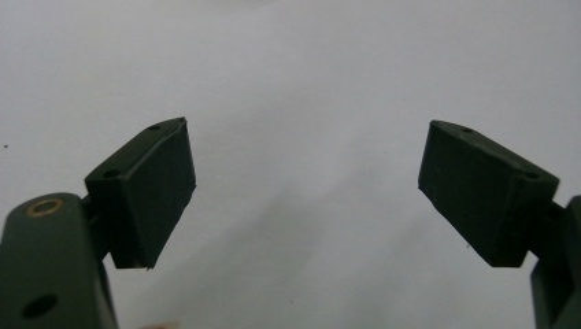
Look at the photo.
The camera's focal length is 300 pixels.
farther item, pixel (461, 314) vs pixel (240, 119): pixel (240, 119)
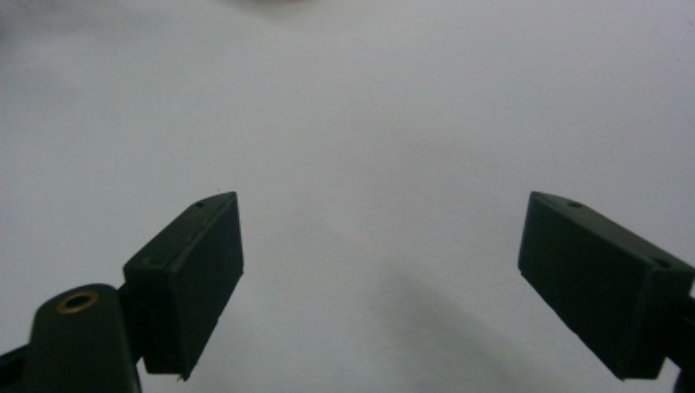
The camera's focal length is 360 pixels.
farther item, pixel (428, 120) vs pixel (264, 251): pixel (428, 120)
